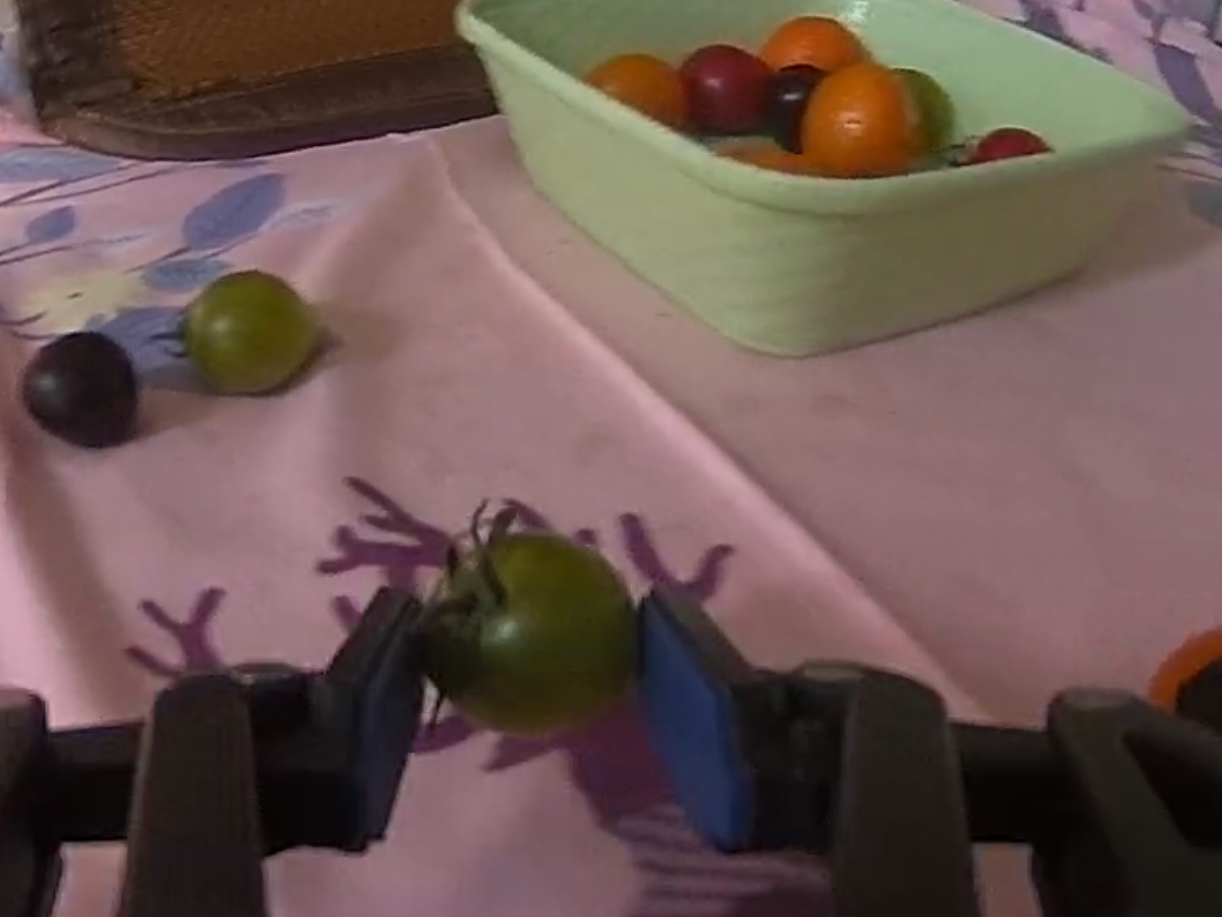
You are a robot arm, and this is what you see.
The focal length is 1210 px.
<question>Looking at the picture, is the green tomato @ (252, 329) down or up from the orange tomato @ (857, 130)? Just say which. Answer in JSON.</question>
<answer>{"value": "down"}</answer>
<question>Quick one: the green tomato @ (252, 329) narrower than 4 cm? Answer in JSON.</question>
<answer>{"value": true}</answer>
<question>Keeping the orange tomato @ (857, 130) where it is, which way must the green tomato @ (252, 329) be moved to reach it, right or left? Answer in JSON.</question>
<answer>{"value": "right"}</answer>
